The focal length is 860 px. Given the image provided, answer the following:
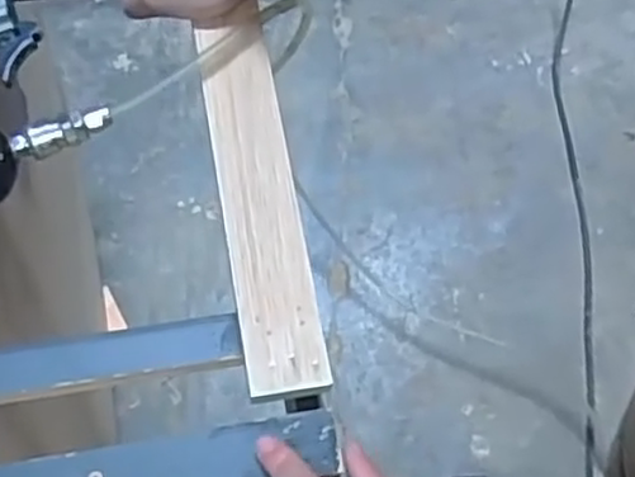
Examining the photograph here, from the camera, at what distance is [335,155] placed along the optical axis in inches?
55.60

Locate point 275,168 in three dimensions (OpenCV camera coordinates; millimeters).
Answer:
(-25, -42, 517)

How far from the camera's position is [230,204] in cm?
50.0

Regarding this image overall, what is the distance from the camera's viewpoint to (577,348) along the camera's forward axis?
129.9cm

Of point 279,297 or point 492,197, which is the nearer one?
point 279,297

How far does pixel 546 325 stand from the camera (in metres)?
1.306

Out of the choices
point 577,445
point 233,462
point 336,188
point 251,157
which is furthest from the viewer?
point 336,188

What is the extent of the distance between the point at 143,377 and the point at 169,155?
999 mm

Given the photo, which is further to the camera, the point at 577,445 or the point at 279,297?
the point at 577,445

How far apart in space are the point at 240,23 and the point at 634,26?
1175 mm

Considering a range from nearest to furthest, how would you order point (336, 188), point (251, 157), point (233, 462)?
point (233, 462), point (251, 157), point (336, 188)

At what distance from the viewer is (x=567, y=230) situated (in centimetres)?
137.1

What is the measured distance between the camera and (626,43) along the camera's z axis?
1.524 meters

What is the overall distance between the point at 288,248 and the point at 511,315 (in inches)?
34.67

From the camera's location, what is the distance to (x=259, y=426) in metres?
0.468

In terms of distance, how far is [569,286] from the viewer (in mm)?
1329

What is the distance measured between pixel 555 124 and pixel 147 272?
70.8 cm

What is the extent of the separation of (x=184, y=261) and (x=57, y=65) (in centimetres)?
42.5

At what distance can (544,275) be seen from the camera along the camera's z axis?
1.340 meters

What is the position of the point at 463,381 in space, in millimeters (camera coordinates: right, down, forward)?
(217, 212, 1300)

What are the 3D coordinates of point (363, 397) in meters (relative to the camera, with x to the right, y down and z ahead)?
(0.067, 0.234, 1.283)

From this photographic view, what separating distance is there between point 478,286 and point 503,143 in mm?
254

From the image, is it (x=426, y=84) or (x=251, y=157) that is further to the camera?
(x=426, y=84)
